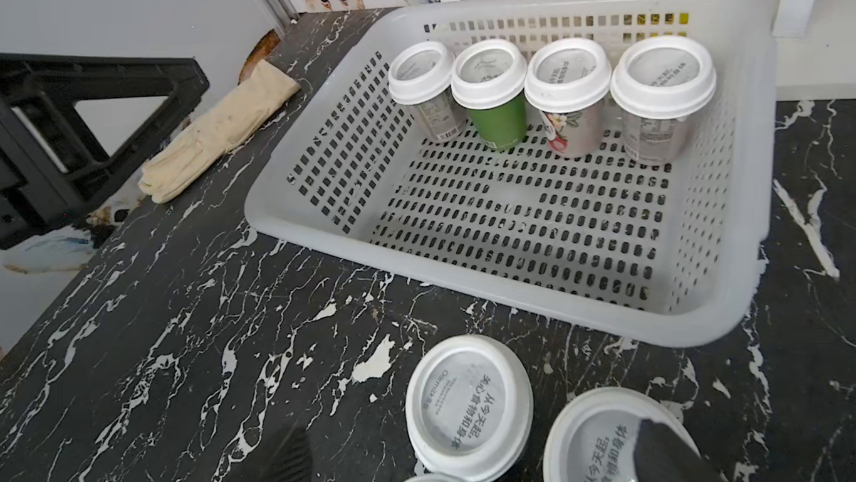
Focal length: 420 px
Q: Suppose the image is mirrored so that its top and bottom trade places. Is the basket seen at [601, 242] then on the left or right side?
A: right
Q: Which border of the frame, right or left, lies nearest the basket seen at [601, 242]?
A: right
